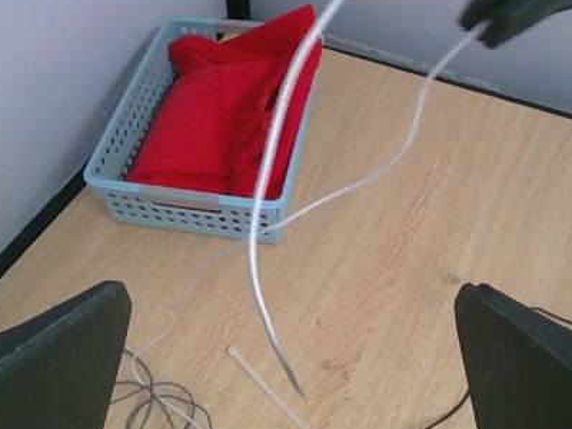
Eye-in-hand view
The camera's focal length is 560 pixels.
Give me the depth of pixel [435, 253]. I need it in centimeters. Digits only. 59.9
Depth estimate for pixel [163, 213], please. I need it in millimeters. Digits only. 597
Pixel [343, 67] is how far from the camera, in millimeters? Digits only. 797
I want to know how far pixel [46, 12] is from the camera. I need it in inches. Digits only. 22.9
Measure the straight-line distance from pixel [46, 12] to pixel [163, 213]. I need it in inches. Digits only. 9.4
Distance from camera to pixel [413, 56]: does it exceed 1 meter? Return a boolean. false
